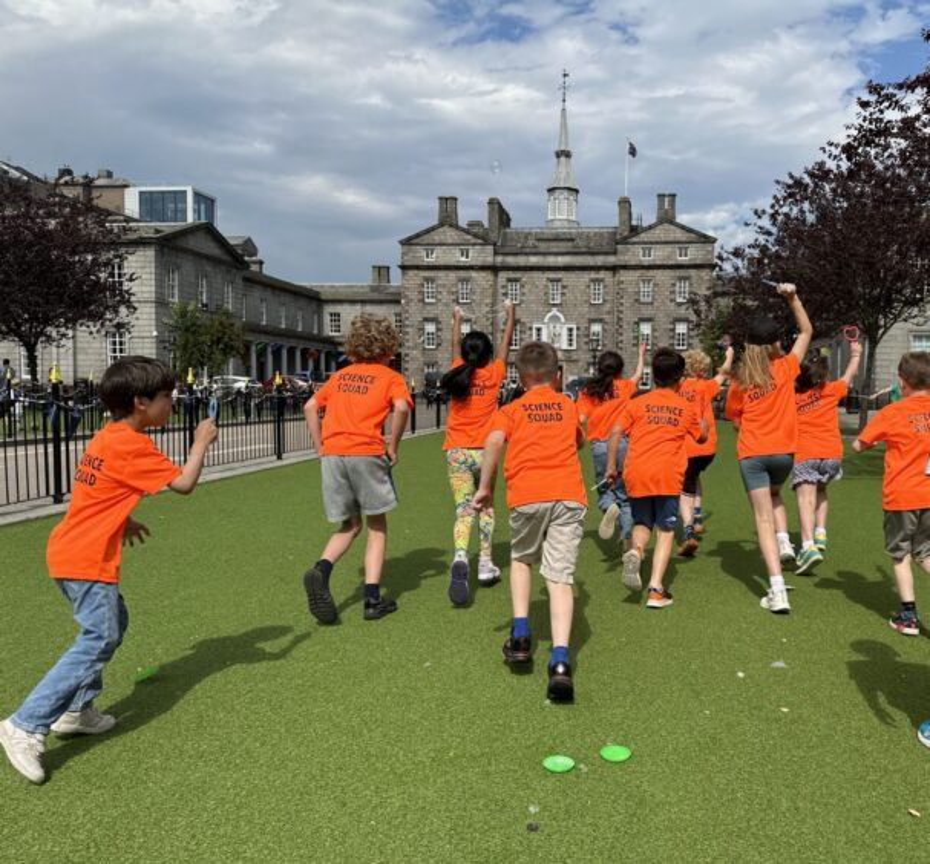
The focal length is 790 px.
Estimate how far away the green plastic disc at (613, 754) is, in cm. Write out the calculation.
Opposite edges: (599, 752), (631, 755)
Actual size ≈ 12.6 cm
Apparent size = sqrt((631 - 599)^2 + (755 - 752)^2) = 32 px
Distance from the camera = focal length * actual size / apparent size = 790 * 12.6 / 32 = 311.1 cm
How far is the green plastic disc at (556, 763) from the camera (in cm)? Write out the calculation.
Opposite edges: (542, 764), (575, 764)
Actual size ≈ 12.8 cm
Apparent size = 575 - 542 = 33 px
Distance from the camera = focal length * actual size / apparent size = 790 * 12.8 / 33 = 306.4 cm
